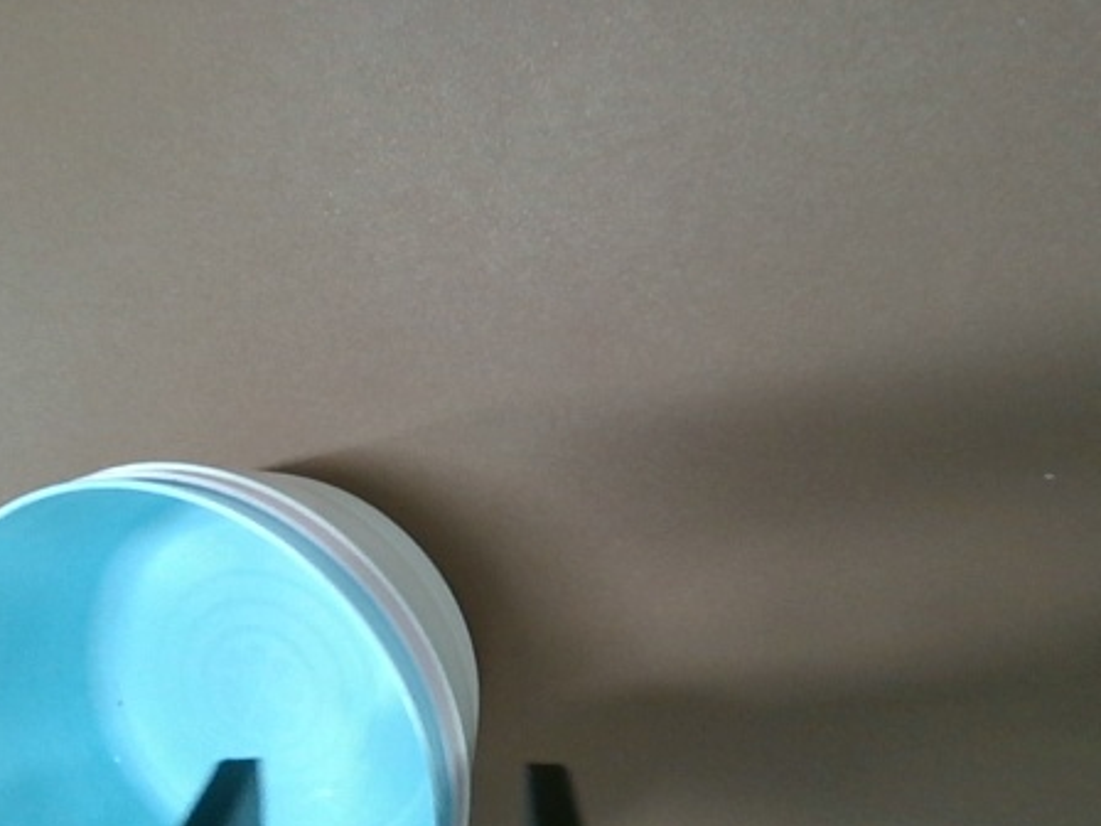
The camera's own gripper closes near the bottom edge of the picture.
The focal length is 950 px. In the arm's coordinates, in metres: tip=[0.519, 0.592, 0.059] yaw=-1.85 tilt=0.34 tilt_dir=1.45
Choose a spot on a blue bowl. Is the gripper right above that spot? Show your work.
Blue bowl: pixel (183, 711)
Going straight down, the gripper lands at: (480, 705)
Offset right in the image ≈ -0.076 m
Offset up in the image ≈ -0.010 m
Image right, in the arm's axes = (cos(yaw), sin(yaw)) = (cos(-1.85), sin(-1.85)) = (-0.276, -0.961)
Image up, in the arm's axes = (-sin(yaw), cos(yaw)) = (0.961, -0.276)
Move = offset right · image right + offset up · image up = -0.076 · (-0.276, -0.961) + (-0.010) · (0.961, -0.276) = (0.011, 0.076) m
Goal = tip + move = (0.519, 0.592) + (0.011, 0.076) = (0.530, 0.668) m
Distance to move = √(0.011² + 0.076²) = 0.077 m
Lined up (within 0.02 m)? 0.077 ≥ 0.02, so no
